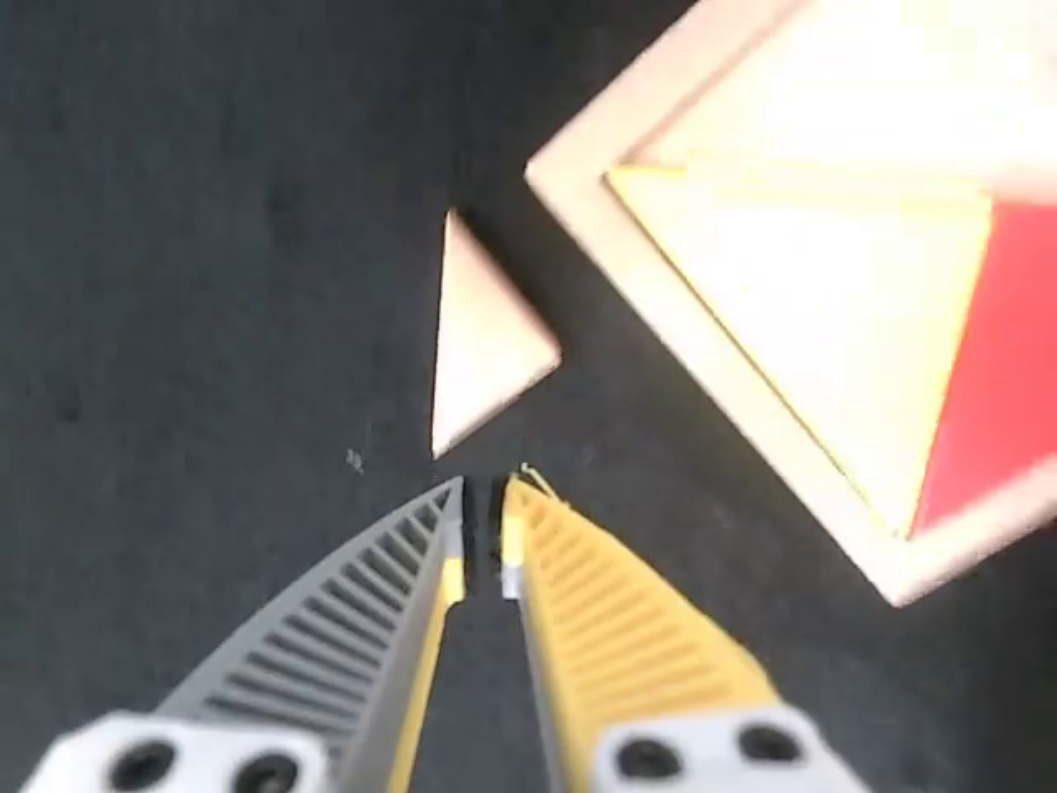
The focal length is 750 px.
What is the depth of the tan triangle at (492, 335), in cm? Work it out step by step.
Real span: about 2.5 cm
Edge pixels: (436, 333), (555, 339)
Span in pixels = sqrt((555 - 436)^2 + (339 - 333)^2) = 119 px
Distance from the camera = focal length * real span / span in pixels = 750 * 2.5 / 119 = 15.8 cm
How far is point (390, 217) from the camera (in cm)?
15.2
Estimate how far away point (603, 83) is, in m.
0.14
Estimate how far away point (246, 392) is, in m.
0.17
